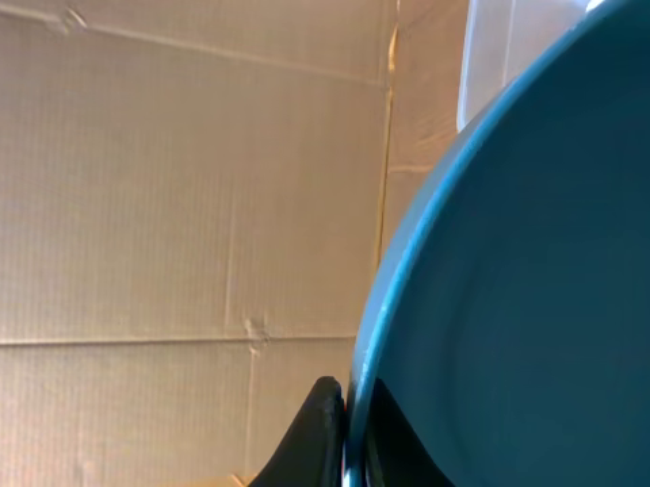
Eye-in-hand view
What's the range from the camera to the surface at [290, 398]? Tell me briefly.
The depth of the surface at [290, 398] is 64.6 cm.
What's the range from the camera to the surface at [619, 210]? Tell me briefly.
The depth of the surface at [619, 210] is 11.8 cm.
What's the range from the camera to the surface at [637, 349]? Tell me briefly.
The depth of the surface at [637, 349] is 13.0 cm.
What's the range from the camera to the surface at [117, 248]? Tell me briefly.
The depth of the surface at [117, 248] is 55.9 cm.
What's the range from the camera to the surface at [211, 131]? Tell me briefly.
The depth of the surface at [211, 131] is 58.6 cm.
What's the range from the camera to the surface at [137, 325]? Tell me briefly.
The depth of the surface at [137, 325] is 57.3 cm.
